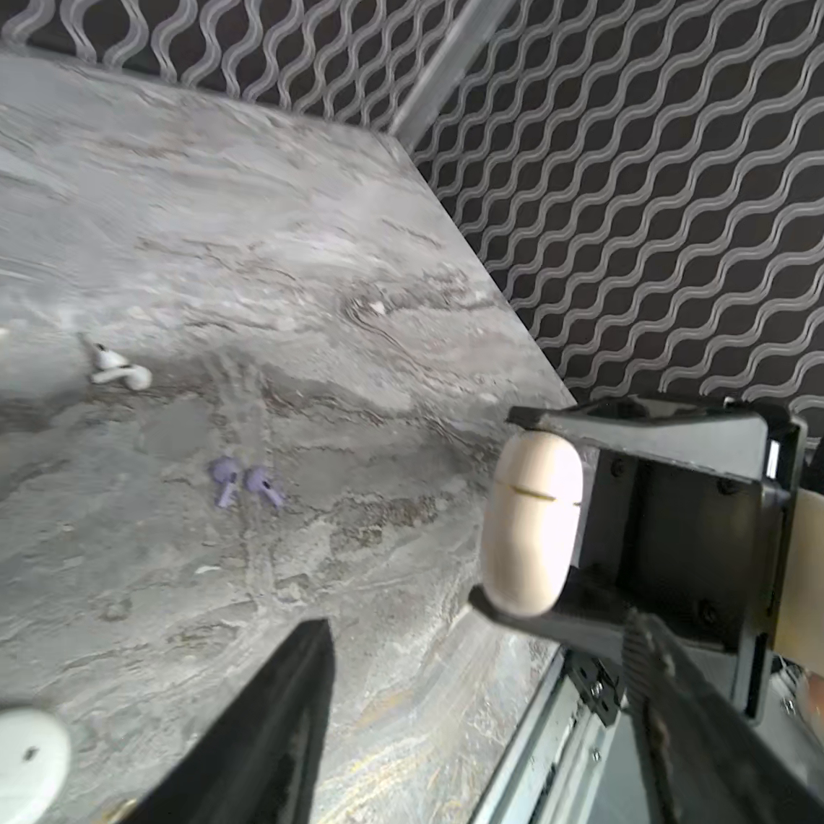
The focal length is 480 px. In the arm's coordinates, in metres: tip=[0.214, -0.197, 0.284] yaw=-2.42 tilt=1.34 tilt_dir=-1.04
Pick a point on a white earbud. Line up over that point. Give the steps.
White earbud: pixel (136, 375)
Spot straight below the gripper: (124, 816)
Error right in the picture ≈ -0.100 m (measured parallel to the ground, though from here the point appears right of the landing spot)
Error up in the picture ≈ 0.219 m
Picture right, in the arm's axes = (cos(yaw), sin(yaw)) = (cos(-2.42), sin(-2.42)) = (-0.751, -0.661)
Picture up, in the arm's axes = (-sin(yaw), cos(yaw)) = (0.661, -0.751)
Move = error right × picture right + error up × picture up = -0.100 × (-0.751, -0.661) + 0.219 × (0.661, -0.751) = (0.220, -0.098) m
New position = tip + move = (0.214, -0.197) + (0.220, -0.098) = (0.434, -0.295) m
Length of the move = √(0.220² + (-0.098)²) = 0.241 m
Lined up before the move (within 0.02 m)? 0.241 ≥ 0.02, so no
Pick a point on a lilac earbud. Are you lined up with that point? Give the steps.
Lilac earbud: pixel (222, 468)
Spot straight below the gripper: (124, 816)
Error right in the picture ≈ -0.023 m (measured parallel to the ground, though from here the point appears right of the landing spot)
Error up in the picture ≈ 0.181 m
Picture right, in the arm's axes = (cos(yaw), sin(yaw)) = (cos(-2.42), sin(-2.42)) = (-0.751, -0.661)
Picture up, in the arm's axes = (-sin(yaw), cos(yaw)) = (0.661, -0.751)
Move = error right × picture right + error up × picture up = -0.023 × (-0.751, -0.661) + 0.181 × (0.661, -0.751) = (0.137, -0.121) m
New position = tip + move = (0.214, -0.197) + (0.137, -0.121) = (0.351, -0.318) m
Length of the move = √(0.137² + (-0.121)²) = 0.183 m
Lined up (within 0.02 m)? 0.183 ≥ 0.02, so no
